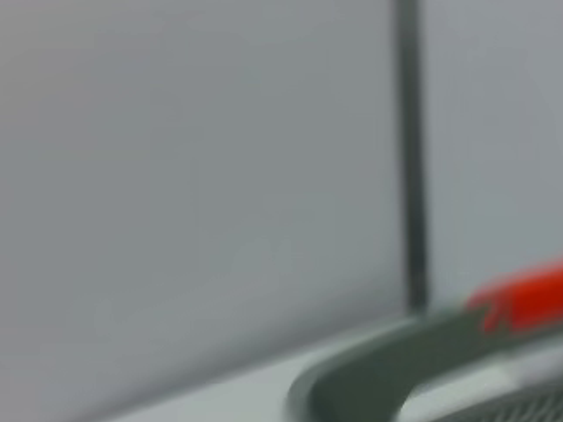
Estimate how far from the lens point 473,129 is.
~78.4 centimeters
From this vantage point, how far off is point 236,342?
~82.4 centimeters
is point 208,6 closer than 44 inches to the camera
yes
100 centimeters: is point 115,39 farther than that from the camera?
no
